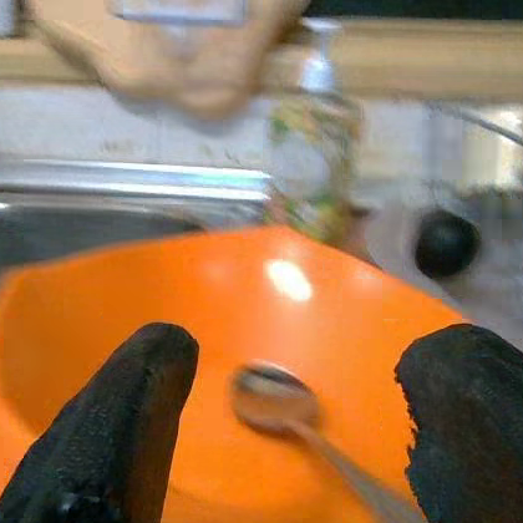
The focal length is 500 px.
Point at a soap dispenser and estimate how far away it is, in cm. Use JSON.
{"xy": [314, 131], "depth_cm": 43.0}
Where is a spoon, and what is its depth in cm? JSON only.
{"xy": [275, 404], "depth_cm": 24.3}
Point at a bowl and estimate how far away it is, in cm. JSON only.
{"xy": [264, 293], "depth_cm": 28.2}
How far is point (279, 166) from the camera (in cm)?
46.0
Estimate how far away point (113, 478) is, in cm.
6.2
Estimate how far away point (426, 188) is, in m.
0.534
